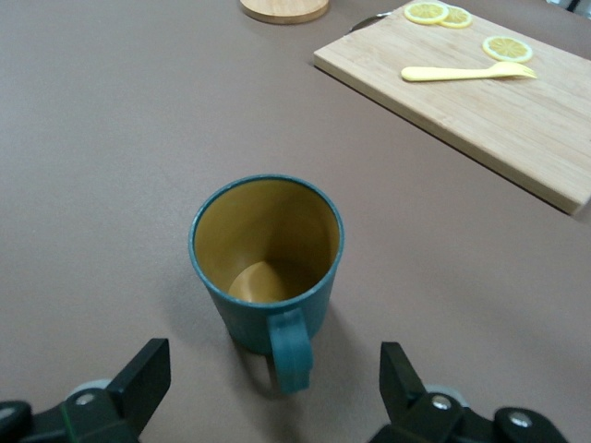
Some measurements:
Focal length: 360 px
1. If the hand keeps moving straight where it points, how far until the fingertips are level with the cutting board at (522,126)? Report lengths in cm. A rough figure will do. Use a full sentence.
Depth-wise, along the approach, the cutting board at (522,126) lies in front of the fingers by 21 centimetres.
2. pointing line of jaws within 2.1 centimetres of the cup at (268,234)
No.
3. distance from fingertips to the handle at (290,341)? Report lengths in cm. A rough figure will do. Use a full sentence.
The gap from the gripper tips to the handle at (290,341) is around 1 centimetre.
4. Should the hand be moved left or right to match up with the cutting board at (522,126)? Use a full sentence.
Measured against the claw, the cutting board at (522,126) lies right.
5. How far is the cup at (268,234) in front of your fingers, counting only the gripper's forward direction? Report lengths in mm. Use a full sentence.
The cup at (268,234) lies ahead of the gripper tips, along the gripper axis, by 98 millimetres.
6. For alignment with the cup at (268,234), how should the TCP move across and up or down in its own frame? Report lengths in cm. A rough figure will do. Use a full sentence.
The alignment correction needed for the cup at (268,234) in the gripper's own frame is 1 centimetre left and 5 centimetres up.
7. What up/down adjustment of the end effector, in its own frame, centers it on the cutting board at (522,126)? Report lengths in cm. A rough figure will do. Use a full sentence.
The up/down offset of the cutting board at (522,126) from the tool axis, in gripper coordinates, is 14 centimetres up.
